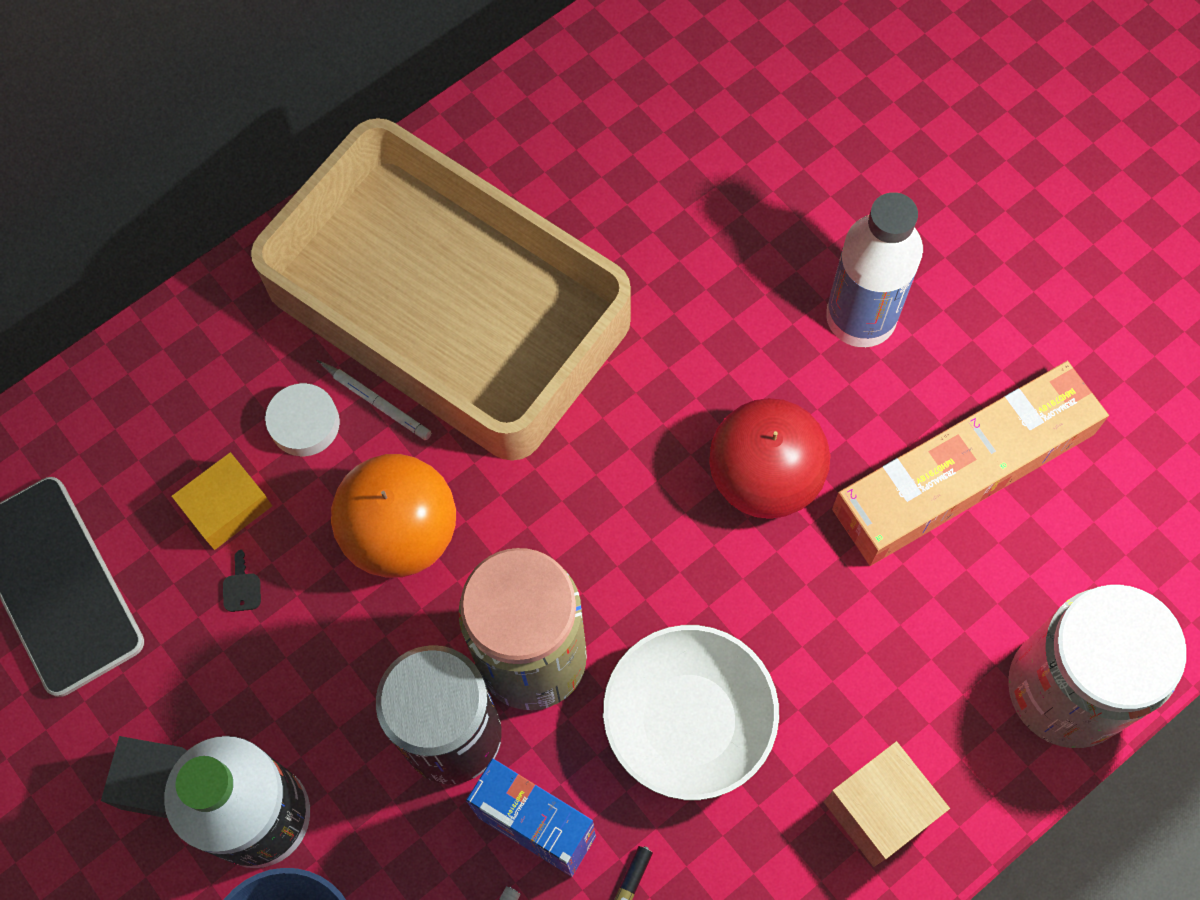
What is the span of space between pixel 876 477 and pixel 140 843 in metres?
0.542

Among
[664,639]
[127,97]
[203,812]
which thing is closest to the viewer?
[203,812]

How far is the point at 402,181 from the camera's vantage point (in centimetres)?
118.1

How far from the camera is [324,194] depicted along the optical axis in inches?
44.95

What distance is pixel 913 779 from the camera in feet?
3.184

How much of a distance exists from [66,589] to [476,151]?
440 millimetres

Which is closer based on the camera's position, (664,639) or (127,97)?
(664,639)

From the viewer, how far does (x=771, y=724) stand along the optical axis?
1.004 m

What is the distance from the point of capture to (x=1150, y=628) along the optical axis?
926 mm

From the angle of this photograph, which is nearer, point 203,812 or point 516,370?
point 203,812

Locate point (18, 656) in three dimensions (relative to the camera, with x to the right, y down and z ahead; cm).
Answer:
(-39.5, 14.0, 106.1)

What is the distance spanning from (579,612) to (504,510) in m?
0.175

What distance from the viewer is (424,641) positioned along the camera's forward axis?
105.9cm

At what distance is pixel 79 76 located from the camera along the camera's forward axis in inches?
41.44

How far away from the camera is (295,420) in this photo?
1101 mm

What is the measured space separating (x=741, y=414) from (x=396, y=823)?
35.2 centimetres

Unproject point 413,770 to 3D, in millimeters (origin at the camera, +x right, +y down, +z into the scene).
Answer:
(-123, 211, 1029)
